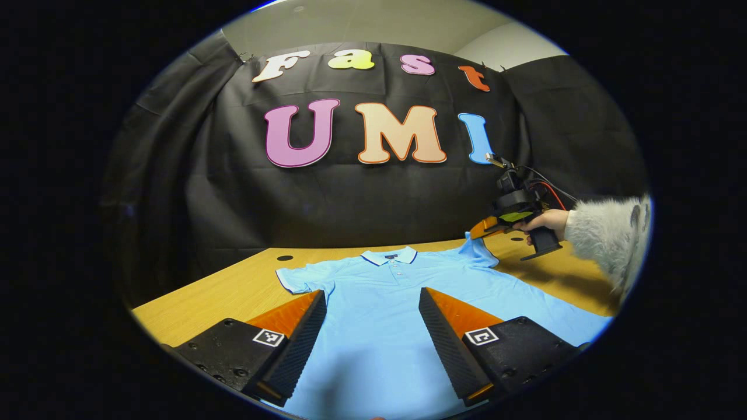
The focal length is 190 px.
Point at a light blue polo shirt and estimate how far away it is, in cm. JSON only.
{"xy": [374, 298], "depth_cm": 26.9}
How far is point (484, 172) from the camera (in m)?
0.659
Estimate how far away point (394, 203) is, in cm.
65.3
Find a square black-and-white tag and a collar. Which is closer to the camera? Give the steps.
Square black-and-white tag: pixel (268, 337), depth ≈ 6.0 cm
Collar: pixel (405, 254), depth ≈ 48.3 cm
Depths: 6.0 < 48.3
Closer to the camera: square black-and-white tag
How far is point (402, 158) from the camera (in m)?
0.639
